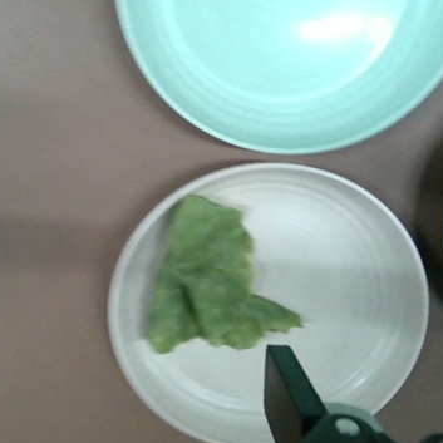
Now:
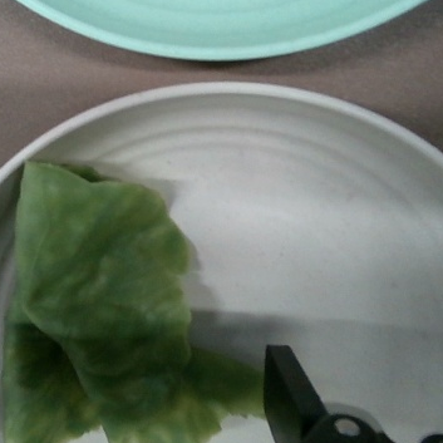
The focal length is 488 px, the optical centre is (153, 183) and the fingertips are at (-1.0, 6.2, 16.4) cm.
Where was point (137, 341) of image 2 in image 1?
[225, 288]
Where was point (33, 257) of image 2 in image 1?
[181, 242]
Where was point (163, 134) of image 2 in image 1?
[244, 183]
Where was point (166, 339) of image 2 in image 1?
[240, 287]
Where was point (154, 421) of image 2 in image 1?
[231, 330]
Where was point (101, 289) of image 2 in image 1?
[210, 259]
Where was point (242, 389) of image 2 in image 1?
[276, 315]
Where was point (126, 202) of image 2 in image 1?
[228, 216]
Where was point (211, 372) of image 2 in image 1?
[261, 305]
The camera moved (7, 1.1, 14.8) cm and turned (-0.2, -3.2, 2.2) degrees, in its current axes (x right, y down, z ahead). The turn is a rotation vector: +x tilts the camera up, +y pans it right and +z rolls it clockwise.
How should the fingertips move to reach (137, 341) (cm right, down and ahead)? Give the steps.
Match in image 1: (225, 288)
Lens distortion: small
With the camera's turn undone = (225, 288) rotated by (0.2, 3.2, -2.2) degrees = (257, 284)
Disparity in x = 257 - 137 = 120 px
Pixels from centre = 257 - 153 = 104 px
Depth = (focal length * move right - pixels from centre * move ahead) / disparity = (488 * 7 - 104 * 14.8) / 120 = (3416 - 1539.2) / 120 = 1876.8 / 120 = 15.6 cm
Right of the camera = (x - centre x) * depth / focal length = (137 - 153) * 15.6 / 488 = -0.5 cm
Down from the camera = (y - centre y) * depth / focal length = (341 - 183) * 15.6 / 488 = 5.1 cm
Offset = (right, down, depth) - fingertips = (-0.5, 5.1, 15.6) - (-1.0, 6.2, 16.4) = (0.5, -1.1, -0.8) cm
Would closing now pinch that exact spot? maybe
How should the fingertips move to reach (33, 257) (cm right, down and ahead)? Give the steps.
Match in image 1: (181, 242)
Lens distortion: small
With the camera's turn undone = (181, 242) rotated by (0.2, 3.2, -2.2) degrees = (211, 239)
Disparity in x = 211 - 33 = 178 px
Pixels from centre = 211 - 153 = 58 px
Depth = (focal length * move right - pixels from centre * move ahead) / disparity = (488 * 7 - 58 * 14.8) / 178 = (3416 - 858.4) / 178 = 2557.6 / 178 = 14.4 cm
Right of the camera = (x - centre x) * depth / focal length = (33 - 153) * 14.4 / 488 = -3.5 cm
Down from the camera = (y - centre y) * depth / focal length = (257 - 183) * 14.4 / 488 = 2.2 cm
Offset = (right, down, depth) - fingertips = (-3.5, 2.2, 14.4) - (-1.0, 6.2, 16.4) = (-2.5, -4.0, -2.0) cm
Would closing now pinch that exact spot? no
